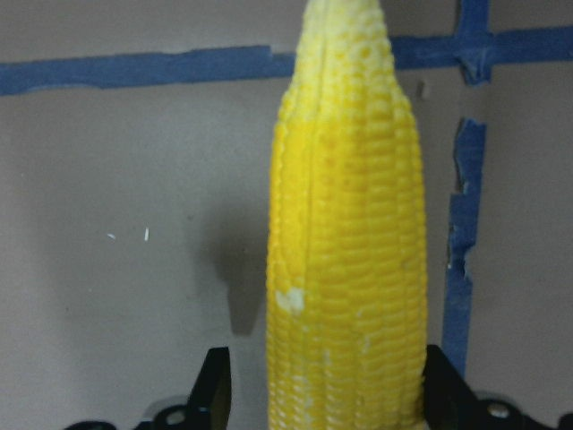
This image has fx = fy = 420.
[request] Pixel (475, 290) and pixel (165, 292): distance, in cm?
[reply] approximately 11.8 cm
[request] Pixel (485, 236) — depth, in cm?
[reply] approximately 14.8 cm
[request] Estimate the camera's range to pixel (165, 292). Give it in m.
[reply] approximately 0.161 m
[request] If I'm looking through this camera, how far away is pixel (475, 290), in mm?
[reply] approximately 155 mm
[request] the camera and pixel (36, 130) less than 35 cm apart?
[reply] yep
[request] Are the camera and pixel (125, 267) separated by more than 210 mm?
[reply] nope
